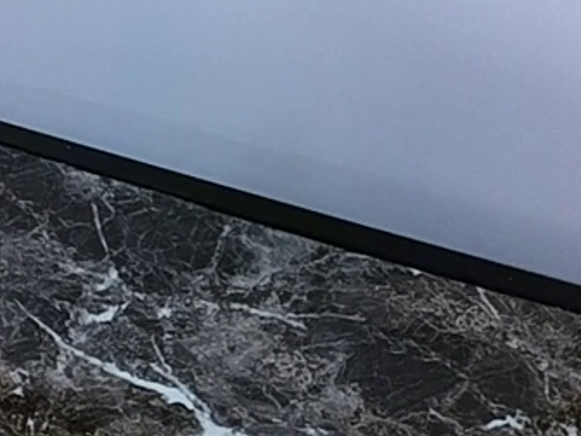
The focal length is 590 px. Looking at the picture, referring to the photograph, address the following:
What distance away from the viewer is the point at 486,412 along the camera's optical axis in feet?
1.09

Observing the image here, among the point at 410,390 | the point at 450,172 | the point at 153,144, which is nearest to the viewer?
the point at 410,390

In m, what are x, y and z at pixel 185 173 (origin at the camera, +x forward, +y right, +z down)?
(0.435, -0.078, -0.033)

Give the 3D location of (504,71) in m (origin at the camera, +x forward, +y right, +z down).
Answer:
(0.301, 0.116, -0.078)

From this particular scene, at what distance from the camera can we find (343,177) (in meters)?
0.39

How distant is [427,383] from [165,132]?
0.799 ft

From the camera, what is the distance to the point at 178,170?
436mm

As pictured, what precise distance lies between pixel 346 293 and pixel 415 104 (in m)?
0.13

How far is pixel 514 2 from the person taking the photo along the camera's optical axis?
0.27 metres

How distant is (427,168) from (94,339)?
0.23m

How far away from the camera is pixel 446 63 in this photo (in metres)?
0.31

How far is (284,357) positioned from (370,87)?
16.5cm

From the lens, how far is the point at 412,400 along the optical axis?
0.34 metres

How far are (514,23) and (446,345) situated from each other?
0.644 ft

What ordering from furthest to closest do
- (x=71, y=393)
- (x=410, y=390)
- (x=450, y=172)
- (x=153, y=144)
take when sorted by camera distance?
(x=153, y=144)
(x=450, y=172)
(x=410, y=390)
(x=71, y=393)

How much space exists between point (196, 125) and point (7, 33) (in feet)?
0.51

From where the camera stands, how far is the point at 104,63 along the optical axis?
0.37 m

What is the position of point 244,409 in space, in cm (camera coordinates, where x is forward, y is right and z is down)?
(32.2, -2.5, 10.8)

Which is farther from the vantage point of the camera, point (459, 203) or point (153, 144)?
point (153, 144)

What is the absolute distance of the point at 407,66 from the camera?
1.038ft

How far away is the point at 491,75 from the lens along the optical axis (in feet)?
1.00

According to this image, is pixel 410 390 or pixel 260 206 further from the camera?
pixel 260 206

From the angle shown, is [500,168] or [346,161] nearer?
[500,168]
